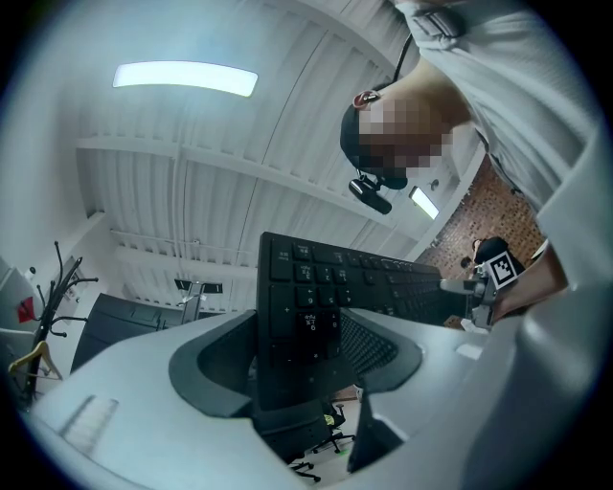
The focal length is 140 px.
- From where the camera is, is the surface at x=283, y=259 the more distant one compared to the surface at x=290, y=232? True or false?
- False.
- From where the camera is, is the surface at x=383, y=252 the more distant one compared to the surface at x=304, y=146? True or false?
- True.
- From where the camera is, is the surface at x=228, y=128 the more distant one compared to the surface at x=334, y=348? True or false?
- True.
- Is the surface at x=284, y=142 more than 3 m from where the picture was taken? True or false?
- False.
- Can you estimate how far the surface at x=228, y=128 is from the surface at x=284, y=142? (in meters)
- Best guess: 0.56 m.
- Q: distance between the surface at x=283, y=259 and the surface at x=290, y=232? (in meters)
- Somewhere around 1.90 m.
- how far apart the surface at x=383, y=252 and the surface at x=334, y=348
(in meters)
- I'd say 3.34 m.
